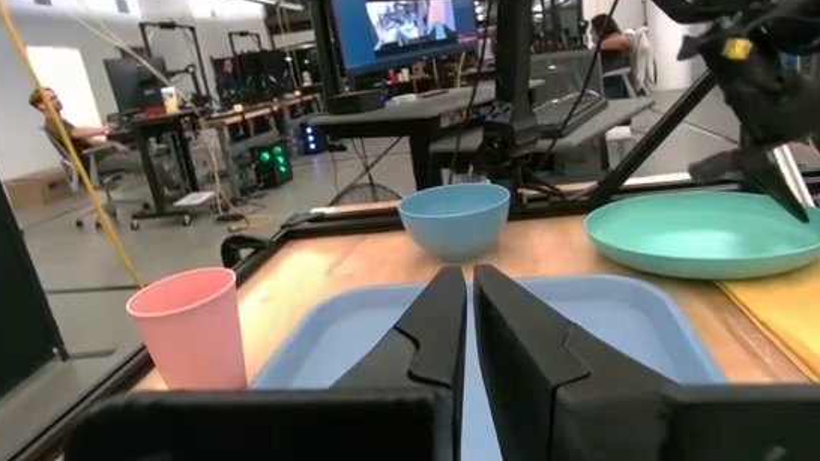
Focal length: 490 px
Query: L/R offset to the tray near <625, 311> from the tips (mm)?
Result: Around 192 mm to the right.
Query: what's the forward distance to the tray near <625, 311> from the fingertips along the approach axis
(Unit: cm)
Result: Approximately 31.0 cm.
